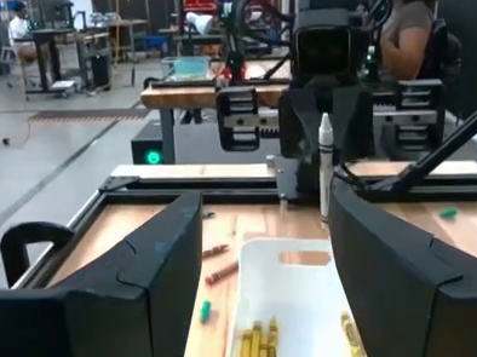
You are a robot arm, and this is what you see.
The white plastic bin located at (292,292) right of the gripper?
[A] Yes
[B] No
[A] Yes

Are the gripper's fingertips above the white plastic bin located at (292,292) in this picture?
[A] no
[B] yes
[B] yes

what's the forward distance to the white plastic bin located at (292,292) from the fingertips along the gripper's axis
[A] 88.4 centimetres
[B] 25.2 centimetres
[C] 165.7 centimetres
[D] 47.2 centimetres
[B] 25.2 centimetres

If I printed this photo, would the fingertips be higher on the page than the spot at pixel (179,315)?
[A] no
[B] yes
[B] yes

